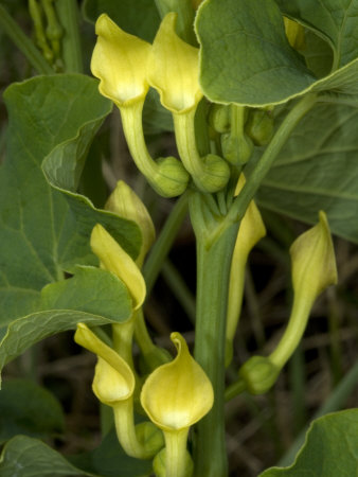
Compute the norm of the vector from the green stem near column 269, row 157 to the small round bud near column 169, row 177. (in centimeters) 1.5cm
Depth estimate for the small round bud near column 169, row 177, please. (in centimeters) 17.6cm
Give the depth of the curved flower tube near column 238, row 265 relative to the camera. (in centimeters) 19.9cm
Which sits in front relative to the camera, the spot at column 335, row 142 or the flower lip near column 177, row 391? the flower lip near column 177, row 391
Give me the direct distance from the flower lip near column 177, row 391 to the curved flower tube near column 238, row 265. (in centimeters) 3.5cm
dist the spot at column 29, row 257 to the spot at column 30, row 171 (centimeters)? 1.4cm
